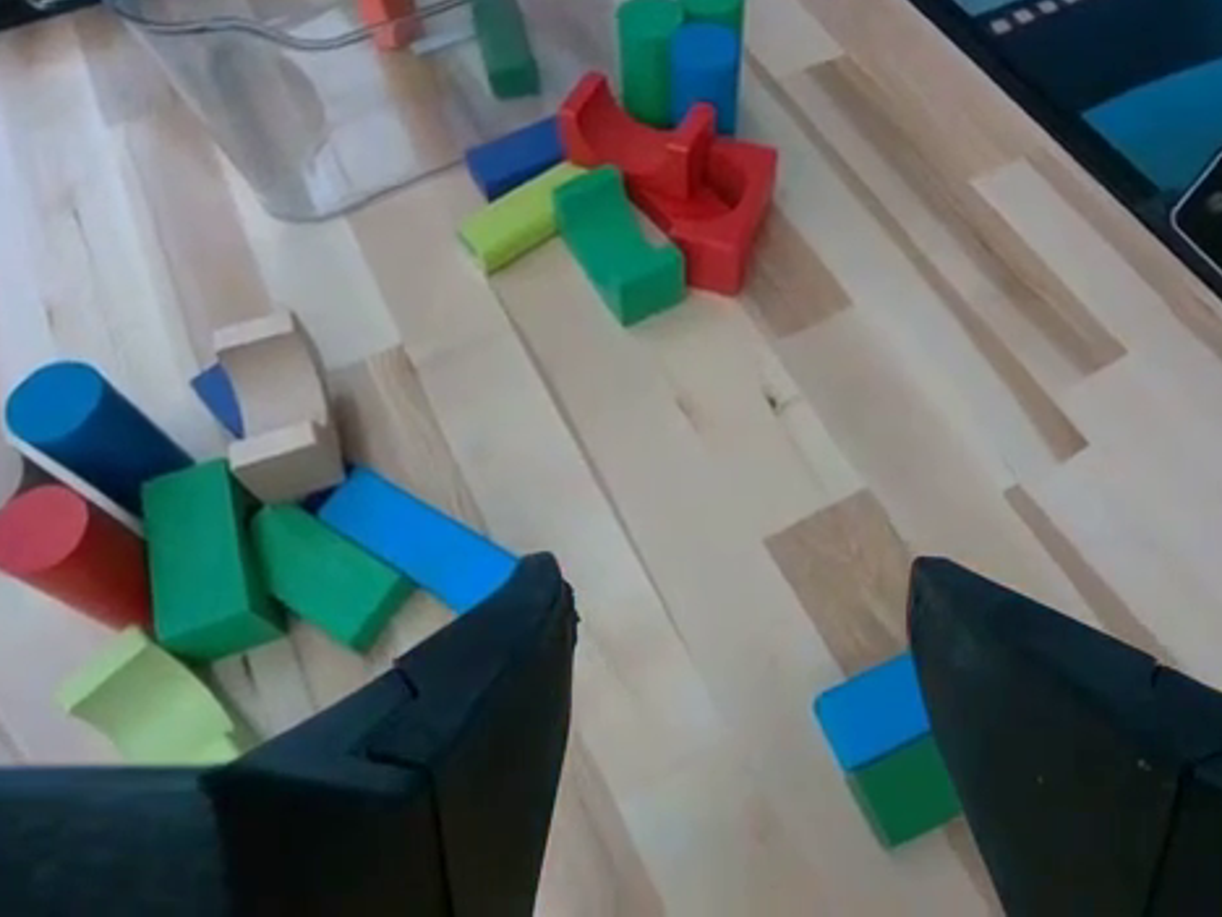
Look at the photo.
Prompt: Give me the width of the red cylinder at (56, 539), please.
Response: roughly 2.9 cm

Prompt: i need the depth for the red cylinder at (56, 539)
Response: I'd say 25.0 cm.

